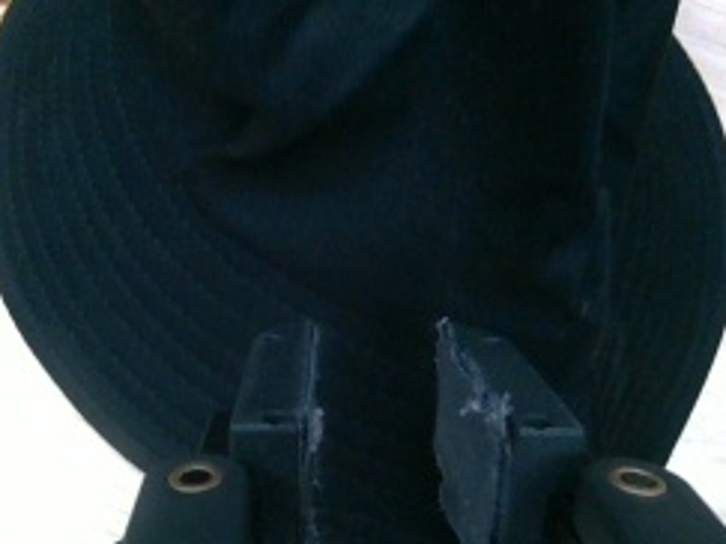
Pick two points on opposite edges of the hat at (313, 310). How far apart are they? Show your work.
Physical size ≈ 21.9 cm
Edge pixels: (10, 310), (724, 310)
Size in the image = 724 - 10 = 714 px
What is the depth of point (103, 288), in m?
0.195
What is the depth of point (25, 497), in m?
0.176
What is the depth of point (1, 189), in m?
0.210
